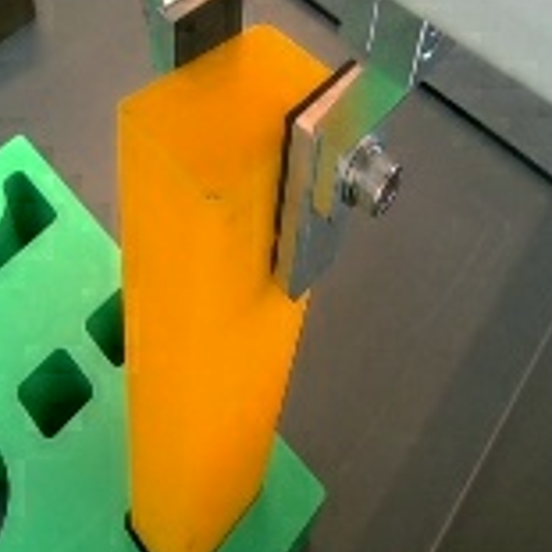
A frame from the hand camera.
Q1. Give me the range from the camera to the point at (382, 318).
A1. 347 millimeters

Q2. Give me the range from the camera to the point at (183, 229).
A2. 117 millimeters

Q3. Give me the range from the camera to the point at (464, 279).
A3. 368 millimeters

